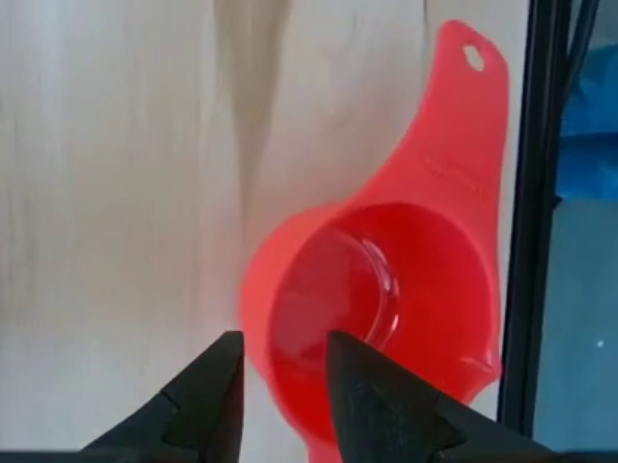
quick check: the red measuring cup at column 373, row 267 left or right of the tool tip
Right.
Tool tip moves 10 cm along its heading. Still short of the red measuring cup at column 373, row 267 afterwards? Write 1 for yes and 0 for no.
0
